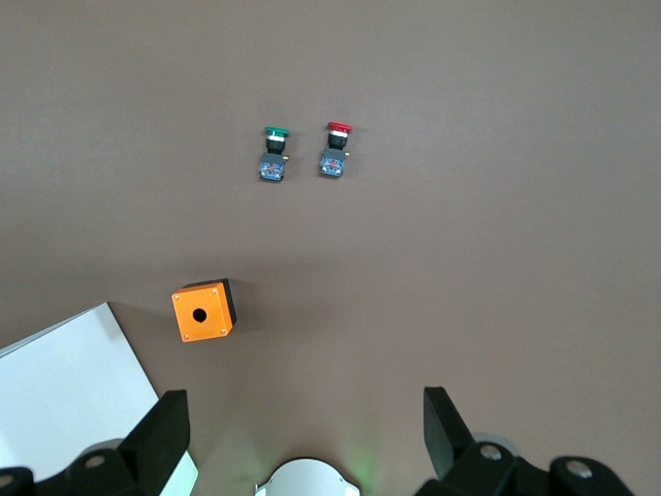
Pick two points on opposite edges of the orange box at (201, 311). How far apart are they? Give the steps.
Real size: about 8.6 cm
Edges: (176, 316), (233, 305)
Size in pixels = sqrt((233 - 176)^2 + (316 - 305)^2) = 58 px
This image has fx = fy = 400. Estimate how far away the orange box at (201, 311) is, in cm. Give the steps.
Depth = focal length * real size / size in pixels = 400 * 8.6 / 58 = 59.3 cm
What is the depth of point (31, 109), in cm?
62.0
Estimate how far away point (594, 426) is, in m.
0.694
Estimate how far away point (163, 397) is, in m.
0.141
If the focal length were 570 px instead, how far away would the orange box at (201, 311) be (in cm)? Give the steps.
Depth = focal length * real size / size in pixels = 570 * 8.6 / 58 = 84.5 cm
